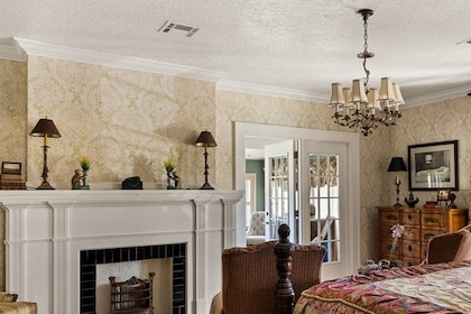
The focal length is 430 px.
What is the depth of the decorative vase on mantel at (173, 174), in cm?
441.0
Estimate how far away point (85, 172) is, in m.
3.953
